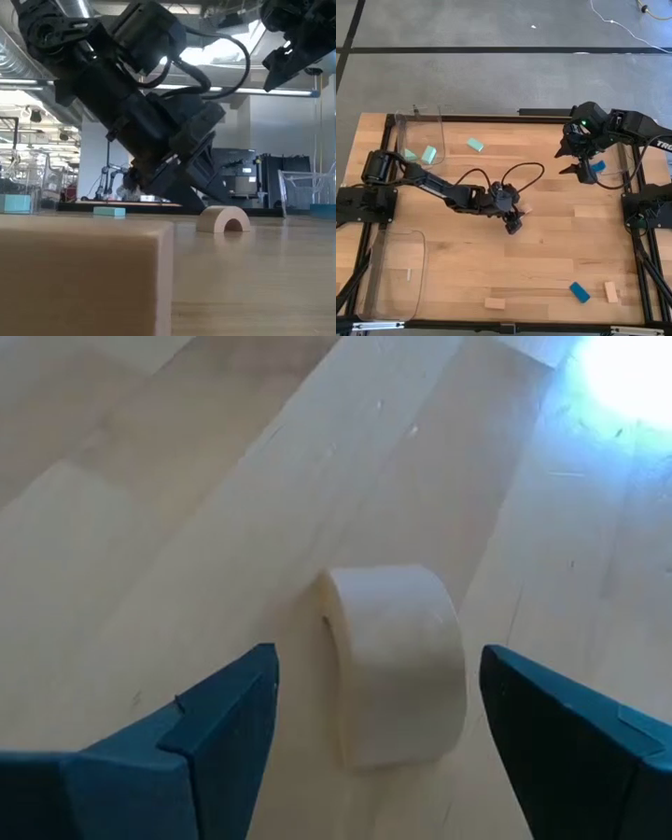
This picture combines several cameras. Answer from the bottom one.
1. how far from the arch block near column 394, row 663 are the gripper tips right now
The Euclidean distance from the gripper fingertips to the arch block near column 394, row 663 is 14 mm.
